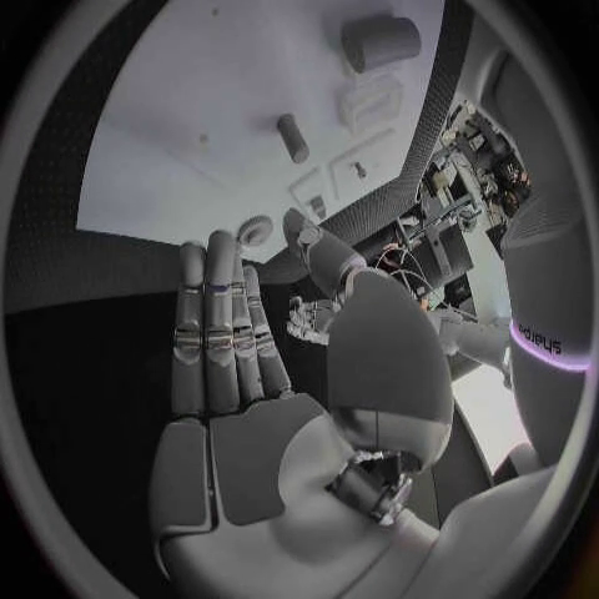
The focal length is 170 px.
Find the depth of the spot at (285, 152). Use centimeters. 16.3 cm
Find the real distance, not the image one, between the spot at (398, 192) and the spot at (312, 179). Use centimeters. 34.5 cm
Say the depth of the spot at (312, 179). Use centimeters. 22.3 cm
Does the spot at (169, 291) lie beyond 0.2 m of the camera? yes
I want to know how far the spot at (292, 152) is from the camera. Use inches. 4.6 in
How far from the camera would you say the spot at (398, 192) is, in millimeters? 398 mm
